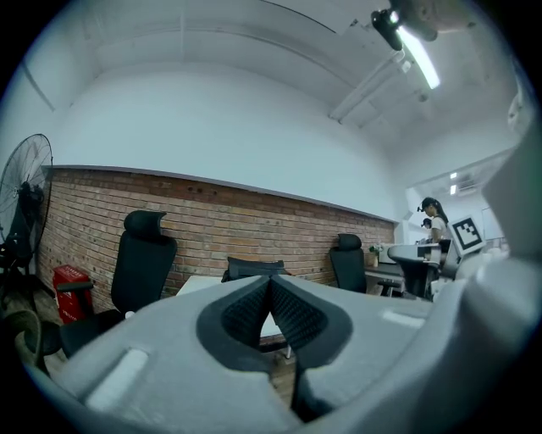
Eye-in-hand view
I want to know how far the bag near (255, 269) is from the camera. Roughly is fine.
24 inches

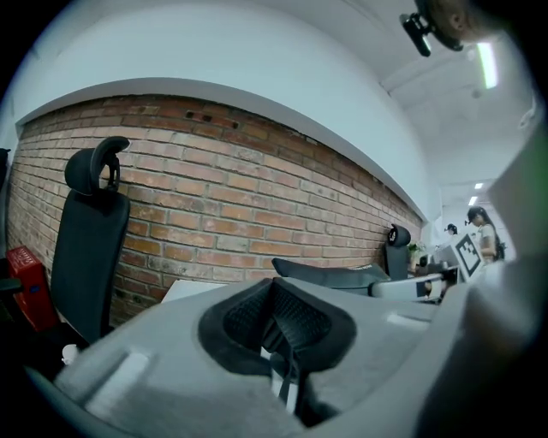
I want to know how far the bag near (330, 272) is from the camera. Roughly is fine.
9 inches

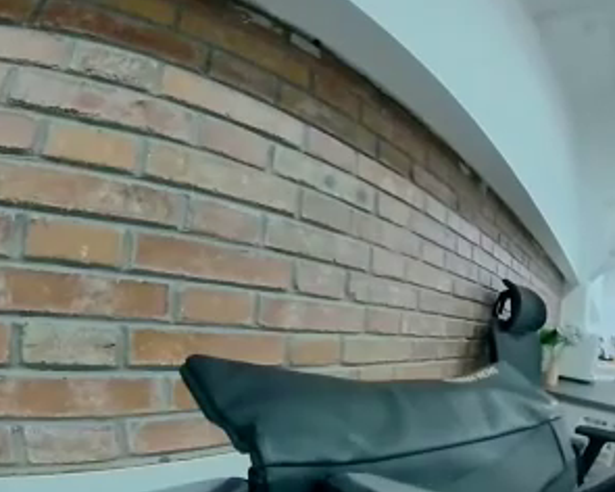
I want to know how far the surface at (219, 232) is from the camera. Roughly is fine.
16 inches

